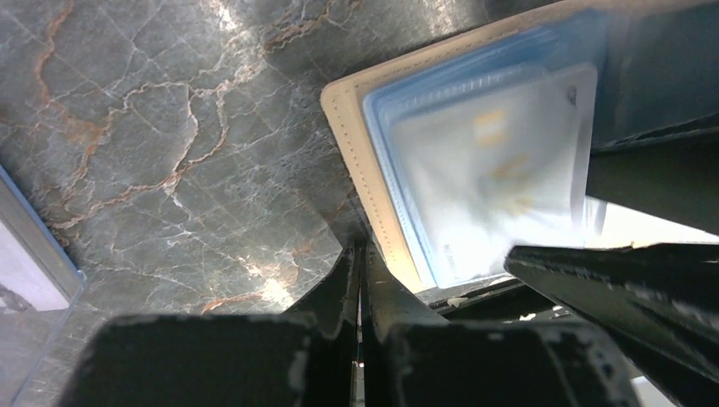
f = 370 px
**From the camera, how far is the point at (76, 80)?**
100 millimetres

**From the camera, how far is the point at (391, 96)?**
105 millimetres

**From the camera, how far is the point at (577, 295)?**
99 millimetres

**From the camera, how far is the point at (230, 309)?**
169 millimetres

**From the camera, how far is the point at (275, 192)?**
130 millimetres

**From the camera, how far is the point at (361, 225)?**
144 millimetres

